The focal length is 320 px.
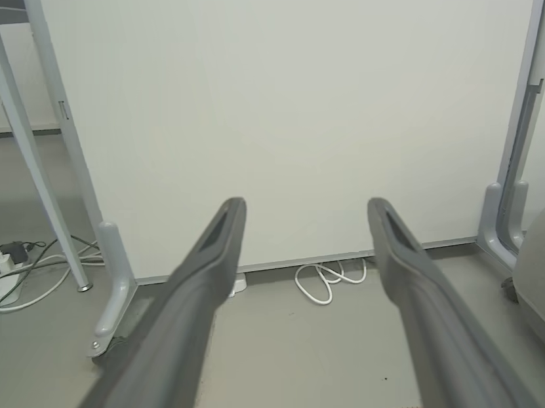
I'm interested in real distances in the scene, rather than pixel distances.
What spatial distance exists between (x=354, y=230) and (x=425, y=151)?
26.3 centimetres

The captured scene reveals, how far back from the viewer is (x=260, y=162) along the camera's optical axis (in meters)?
0.717

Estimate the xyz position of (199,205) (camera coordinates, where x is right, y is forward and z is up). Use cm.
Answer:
(-16.3, 76.1, -0.3)

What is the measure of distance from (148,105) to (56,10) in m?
0.215

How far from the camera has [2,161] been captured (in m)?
2.168

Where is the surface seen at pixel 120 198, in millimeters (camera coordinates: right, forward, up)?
(-330, 748, 14)

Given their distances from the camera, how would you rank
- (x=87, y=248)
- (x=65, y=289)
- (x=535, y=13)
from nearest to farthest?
(x=535, y=13) → (x=65, y=289) → (x=87, y=248)

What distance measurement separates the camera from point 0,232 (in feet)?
4.418

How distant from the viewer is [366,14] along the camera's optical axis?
0.583 metres

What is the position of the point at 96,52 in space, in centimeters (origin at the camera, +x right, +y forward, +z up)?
(-32.4, 61.3, 28.1)

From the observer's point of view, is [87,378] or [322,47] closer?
[322,47]

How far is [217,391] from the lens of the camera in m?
0.638

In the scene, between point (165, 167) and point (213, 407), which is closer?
point (213, 407)

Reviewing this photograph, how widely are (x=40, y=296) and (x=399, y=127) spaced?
104.5 cm

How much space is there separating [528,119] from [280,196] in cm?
63.4

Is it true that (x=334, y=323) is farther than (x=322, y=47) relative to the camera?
Yes

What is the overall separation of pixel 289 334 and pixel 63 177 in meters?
1.641

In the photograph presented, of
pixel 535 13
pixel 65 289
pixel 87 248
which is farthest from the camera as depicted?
pixel 87 248

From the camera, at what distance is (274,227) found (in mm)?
793

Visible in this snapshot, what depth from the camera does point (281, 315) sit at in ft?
2.578

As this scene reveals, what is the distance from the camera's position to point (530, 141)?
70.7cm

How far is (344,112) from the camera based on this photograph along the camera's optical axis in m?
0.670

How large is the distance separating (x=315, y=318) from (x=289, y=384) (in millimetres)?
166
